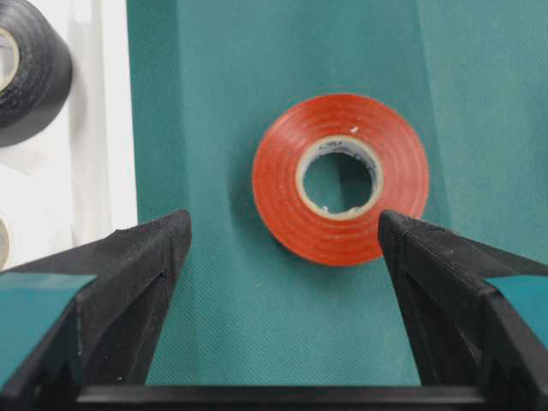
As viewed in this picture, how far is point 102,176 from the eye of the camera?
0.250m

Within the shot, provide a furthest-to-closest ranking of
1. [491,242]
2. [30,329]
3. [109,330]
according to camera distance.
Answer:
[491,242] → [109,330] → [30,329]

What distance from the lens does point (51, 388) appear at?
0.298ft

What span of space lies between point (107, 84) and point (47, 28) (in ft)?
0.182

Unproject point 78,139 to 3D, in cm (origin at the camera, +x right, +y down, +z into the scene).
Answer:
(-8.7, -2.9, 25.4)

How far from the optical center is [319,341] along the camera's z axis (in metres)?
0.233

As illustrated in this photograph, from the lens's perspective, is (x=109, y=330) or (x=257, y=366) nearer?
(x=109, y=330)

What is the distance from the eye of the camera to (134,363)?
0.128m

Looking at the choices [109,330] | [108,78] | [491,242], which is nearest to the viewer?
[109,330]

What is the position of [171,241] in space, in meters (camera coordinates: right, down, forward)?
(-0.025, 0.011, 0.148)

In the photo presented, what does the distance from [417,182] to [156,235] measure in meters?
0.127

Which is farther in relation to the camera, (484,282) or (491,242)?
(491,242)

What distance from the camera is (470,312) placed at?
9.4 cm

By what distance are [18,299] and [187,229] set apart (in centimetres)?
7.2

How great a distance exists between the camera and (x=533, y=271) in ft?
0.332

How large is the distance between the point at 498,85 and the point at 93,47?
0.192m

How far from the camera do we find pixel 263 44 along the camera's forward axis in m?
0.261

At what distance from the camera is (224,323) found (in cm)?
23.7

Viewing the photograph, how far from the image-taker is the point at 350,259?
8.73 inches

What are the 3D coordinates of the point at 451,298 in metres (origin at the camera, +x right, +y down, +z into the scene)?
(0.035, 0.018, 0.104)

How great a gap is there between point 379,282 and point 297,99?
3.60 inches

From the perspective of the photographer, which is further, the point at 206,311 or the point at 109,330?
the point at 206,311

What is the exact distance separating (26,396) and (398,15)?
23.4 cm
